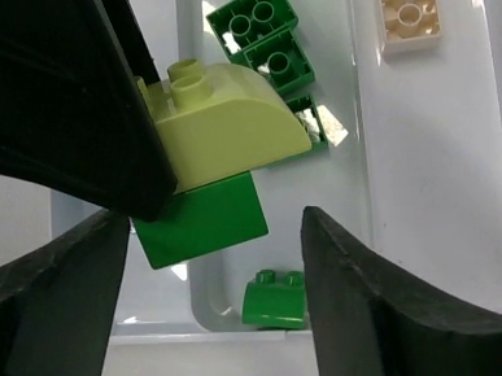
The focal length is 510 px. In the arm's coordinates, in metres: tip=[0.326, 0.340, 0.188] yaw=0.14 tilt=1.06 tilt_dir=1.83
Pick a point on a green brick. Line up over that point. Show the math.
Green brick: at (208, 219)
Where the gripper would land: (212, 216)
Gap right in the picture ≈ 0.005 m
Gap up in the picture ≈ -0.002 m
Picture right, in the arm's axes = (cos(yaw), sin(yaw)) = (cos(0.14), sin(0.14)) = (0.990, 0.140)
Picture up, in the arm's axes = (-sin(yaw), cos(yaw)) = (-0.140, 0.990)
Move = gap right × picture right + gap up × picture up = 0.005 × (0.990, 0.140) + (-0.002) × (-0.140, 0.990) = (0.005, -0.001) m
Target = tip + move = (0.326, 0.340) + (0.005, -0.001) = (0.331, 0.339) m
Length of the move = √(0.005² + (-0.001)²) = 0.005 m
Already lined up (within 0.02 m)? 0.005 < 0.02, so yes
